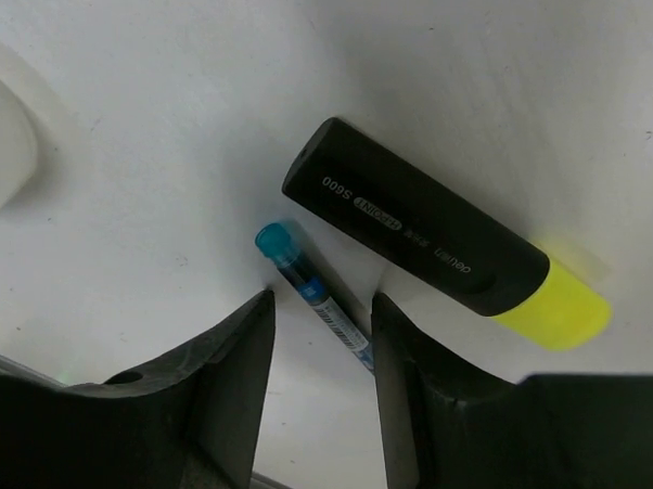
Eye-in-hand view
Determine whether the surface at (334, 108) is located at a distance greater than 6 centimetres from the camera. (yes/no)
yes
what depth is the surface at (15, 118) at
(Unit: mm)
Roughly 102 millimetres.
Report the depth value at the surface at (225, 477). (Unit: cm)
That's 8.7 centimetres.
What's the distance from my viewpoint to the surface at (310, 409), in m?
0.210 metres, roughly.
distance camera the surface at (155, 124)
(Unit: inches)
The camera is 4.1 inches from the surface at (155, 124).
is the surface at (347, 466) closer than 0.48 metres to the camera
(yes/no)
yes
